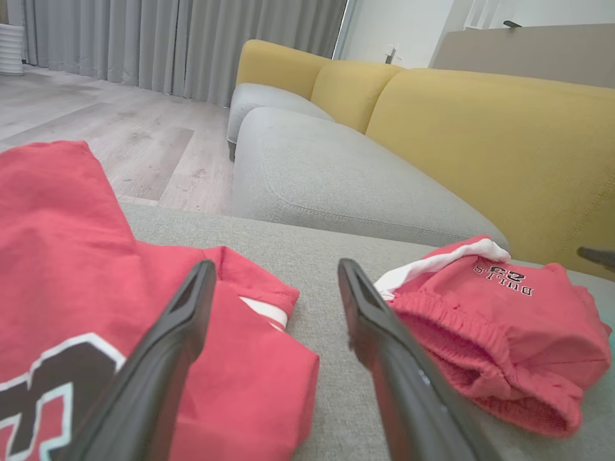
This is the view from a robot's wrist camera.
> Find the distance between the surface at <232, 392> and the camera. Give it in mm. Roughly is fine. Write numbers in words.
One hundred twenty millimetres.
> How far is the surface at <487, 178> from me, looking through this camera, in mm? Roughly is fine. Write numbers in words.
Eight hundred fifty-seven millimetres.
> Give me the range from the camera to the surface at <442, 218>. Give it in mm. Roughly is fine. Write numbers in words.
Six hundred fifty-two millimetres.
> Which one is farther, camera-wise: the surface at <528, 379> or the surface at <393, 50>?
The surface at <393, 50>.
> Quick one: depth of the surface at <286, 143>, in mm? Roughly is fine. Write numbers in words.
Eight hundred twenty-nine millimetres.
> What's the range from the camera to the surface at <450, 113>, in mm? Roughly is fine. Write numbers in words.
One thousand fifty-seven millimetres.
